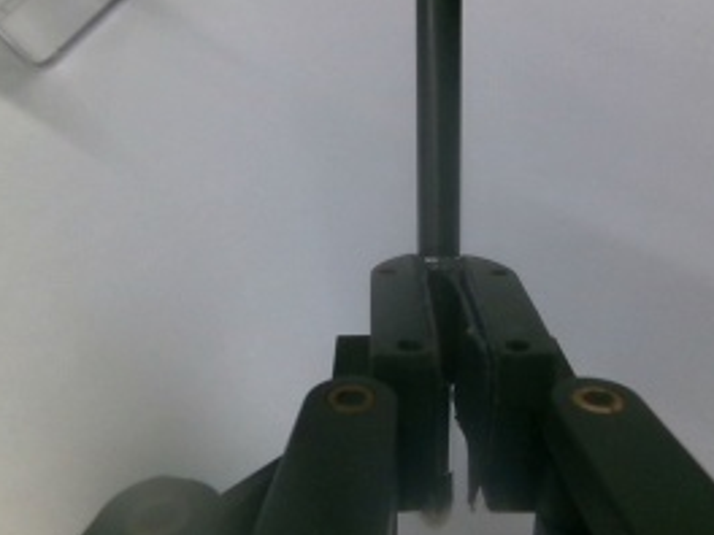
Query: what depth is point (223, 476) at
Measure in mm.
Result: 160 millimeters
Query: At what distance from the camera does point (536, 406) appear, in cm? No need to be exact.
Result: 7 centimeters
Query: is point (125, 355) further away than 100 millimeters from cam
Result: yes
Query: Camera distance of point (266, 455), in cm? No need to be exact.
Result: 16 centimeters
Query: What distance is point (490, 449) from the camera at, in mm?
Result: 74 millimeters
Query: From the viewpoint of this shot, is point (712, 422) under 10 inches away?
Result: yes
